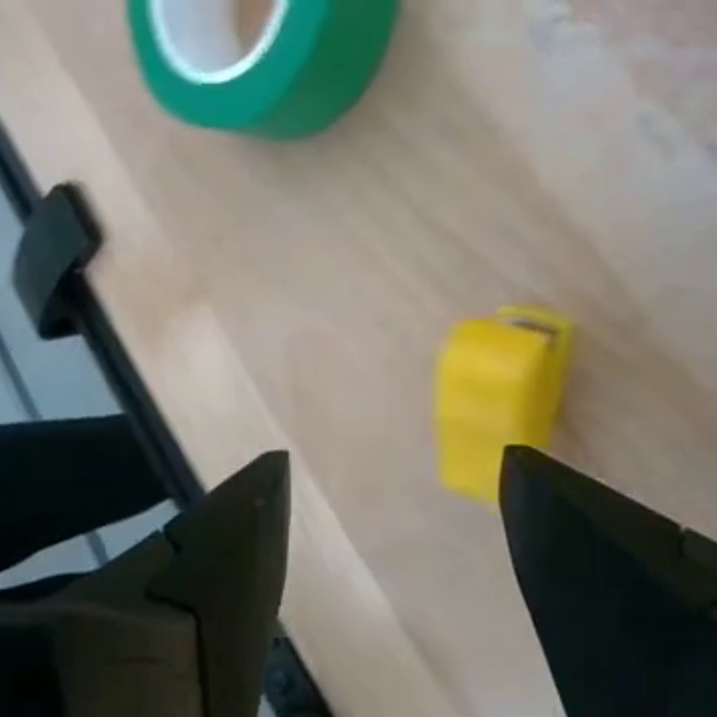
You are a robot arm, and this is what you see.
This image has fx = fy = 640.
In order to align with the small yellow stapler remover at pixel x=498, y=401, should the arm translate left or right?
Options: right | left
right
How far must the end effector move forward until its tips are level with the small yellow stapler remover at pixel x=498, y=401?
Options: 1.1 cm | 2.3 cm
1.1 cm
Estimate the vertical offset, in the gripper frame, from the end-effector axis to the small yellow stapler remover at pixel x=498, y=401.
Up: 0.8 cm
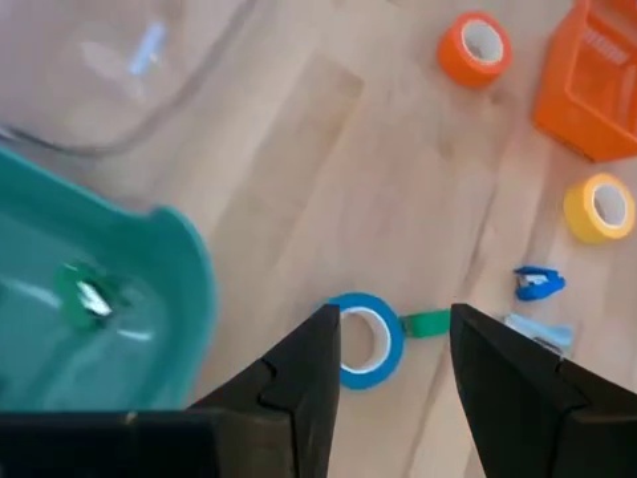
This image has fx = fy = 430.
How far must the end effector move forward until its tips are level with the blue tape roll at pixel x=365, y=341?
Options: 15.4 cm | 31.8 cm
15.4 cm
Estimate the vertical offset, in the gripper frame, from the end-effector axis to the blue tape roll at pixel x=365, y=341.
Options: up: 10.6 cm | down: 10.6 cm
down: 10.6 cm
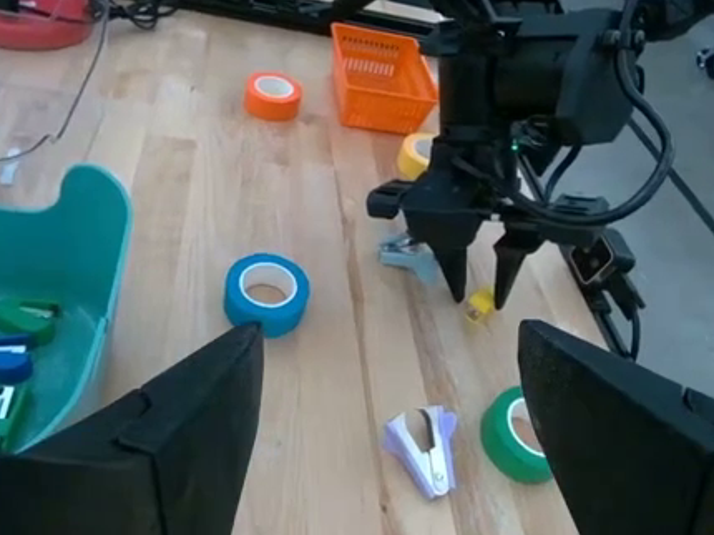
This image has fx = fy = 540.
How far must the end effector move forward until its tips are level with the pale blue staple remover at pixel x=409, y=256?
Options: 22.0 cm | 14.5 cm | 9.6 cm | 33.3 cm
33.3 cm
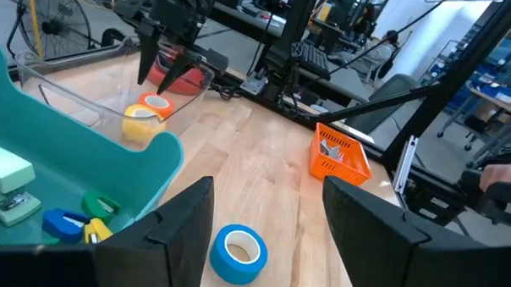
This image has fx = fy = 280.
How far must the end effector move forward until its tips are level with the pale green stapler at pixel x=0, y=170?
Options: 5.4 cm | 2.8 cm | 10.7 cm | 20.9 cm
10.7 cm
